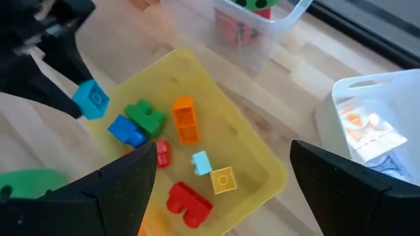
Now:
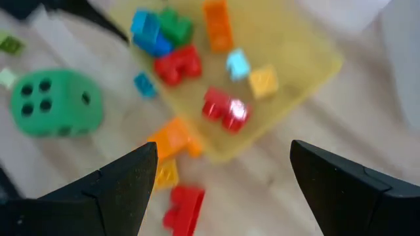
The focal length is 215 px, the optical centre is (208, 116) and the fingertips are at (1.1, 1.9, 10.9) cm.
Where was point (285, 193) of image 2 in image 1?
out of view
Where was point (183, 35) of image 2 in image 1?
[154, 129]
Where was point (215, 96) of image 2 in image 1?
[178, 193]
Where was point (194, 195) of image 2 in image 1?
out of view
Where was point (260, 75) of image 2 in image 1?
[220, 175]
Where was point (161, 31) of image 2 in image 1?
[134, 124]
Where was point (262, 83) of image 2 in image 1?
[222, 181]
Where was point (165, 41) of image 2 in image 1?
[137, 132]
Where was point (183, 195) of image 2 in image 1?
out of view
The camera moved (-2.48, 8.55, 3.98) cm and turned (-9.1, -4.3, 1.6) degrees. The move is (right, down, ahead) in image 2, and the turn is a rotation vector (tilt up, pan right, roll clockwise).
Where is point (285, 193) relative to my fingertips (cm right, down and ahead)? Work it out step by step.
Match in image 1: out of view, so can't triangulate
Depth by eye ~ 27.6 cm
Right of the camera = (x - centre x) * depth / focal length = (285 - 208) * 27.6 / 215 = 9.9 cm
Down from the camera = (y - centre y) * depth / focal length = (193 - 116) * 27.6 / 215 = 9.9 cm
From the fingertips = (right, down, depth) - fingertips = (9.9, 9.9, 27.6) - (1.1, 1.9, 10.9) = (8.8, 8.0, 16.7) cm
Between the fingers? no
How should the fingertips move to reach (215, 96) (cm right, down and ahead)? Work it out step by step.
Match in image 1: (178, 193)
Lens distortion: small
With the camera's turn undone = (178, 193) rotated by (9.1, 4.3, -1.6) degrees = (197, 156)
Parallax in y = 156 - 96 = 60 px
Pixels from centre = 156 - 116 = 40 px
Depth = (focal length * move down - pixels from centre * move ahead) / parallax = (215 * 8.55 - 40 * 3.98) / 60 = (1838.25 - 159.2) / 60 = 1679.05 / 60 = 28.0 cm
Right of the camera = (x - centre x) * depth / focal length = (215 - 208) * 28.0 / 215 = 0.9 cm
Down from the camera = (y - centre y) * depth / focal length = (96 - 116) * 28.0 / 215 = -2.6 cm
From the fingertips = (right, down, depth) - fingertips = (0.9, -2.6, 28.0) - (1.1, 1.9, 10.9) = (-0.2, -4.5, 17.1) cm
Between the fingers? no
